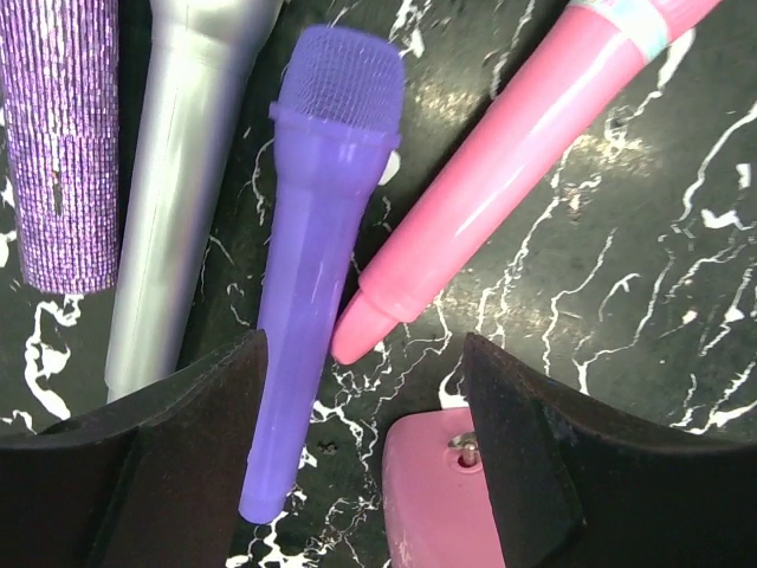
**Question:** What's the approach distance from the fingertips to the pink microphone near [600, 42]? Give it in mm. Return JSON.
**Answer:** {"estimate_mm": 81}

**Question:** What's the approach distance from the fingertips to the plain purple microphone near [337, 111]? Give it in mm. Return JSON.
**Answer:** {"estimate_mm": 64}

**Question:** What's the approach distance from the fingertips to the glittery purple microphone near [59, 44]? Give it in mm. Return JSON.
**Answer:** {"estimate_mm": 91}

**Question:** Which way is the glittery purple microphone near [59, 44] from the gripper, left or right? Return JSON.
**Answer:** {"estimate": "left"}

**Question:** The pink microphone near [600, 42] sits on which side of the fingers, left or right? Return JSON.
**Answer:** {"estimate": "right"}

